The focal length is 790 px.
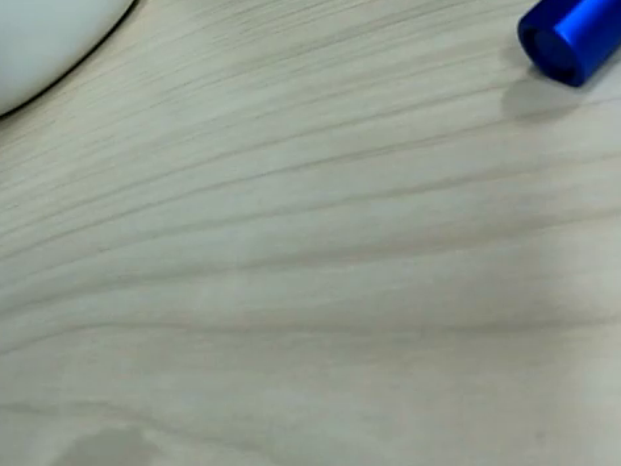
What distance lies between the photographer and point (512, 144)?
0.095 m

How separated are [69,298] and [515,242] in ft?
0.242

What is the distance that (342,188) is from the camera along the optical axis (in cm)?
10.6

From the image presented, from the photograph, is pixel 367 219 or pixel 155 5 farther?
pixel 155 5

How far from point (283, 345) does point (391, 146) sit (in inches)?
1.28

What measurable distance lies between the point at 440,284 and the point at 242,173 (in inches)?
1.79

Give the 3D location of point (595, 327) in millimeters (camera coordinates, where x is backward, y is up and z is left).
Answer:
(-72, -9, -28)

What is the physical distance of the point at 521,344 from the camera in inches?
2.97

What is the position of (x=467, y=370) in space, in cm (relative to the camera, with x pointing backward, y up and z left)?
(-7.7, -1.4, -1.6)

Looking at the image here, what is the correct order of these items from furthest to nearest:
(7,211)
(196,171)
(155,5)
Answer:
(155,5) > (7,211) > (196,171)

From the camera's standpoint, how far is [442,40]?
119 mm

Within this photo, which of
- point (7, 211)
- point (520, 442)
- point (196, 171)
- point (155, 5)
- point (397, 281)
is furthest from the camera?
point (155, 5)

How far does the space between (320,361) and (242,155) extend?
4.7 centimetres

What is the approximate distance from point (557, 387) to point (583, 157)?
0.031 metres

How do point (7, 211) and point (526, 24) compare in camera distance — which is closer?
point (526, 24)

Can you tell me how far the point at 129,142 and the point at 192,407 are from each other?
2.83 inches

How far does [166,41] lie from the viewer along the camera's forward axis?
0.577 feet

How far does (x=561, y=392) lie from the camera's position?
6.9cm

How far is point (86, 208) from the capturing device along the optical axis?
0.459 feet

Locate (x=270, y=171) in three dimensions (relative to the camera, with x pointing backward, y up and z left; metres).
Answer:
(-0.117, 0.009, 0.006)

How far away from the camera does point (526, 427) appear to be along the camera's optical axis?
6.9 centimetres

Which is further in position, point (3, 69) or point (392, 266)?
point (3, 69)

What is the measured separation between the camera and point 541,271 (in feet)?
0.263
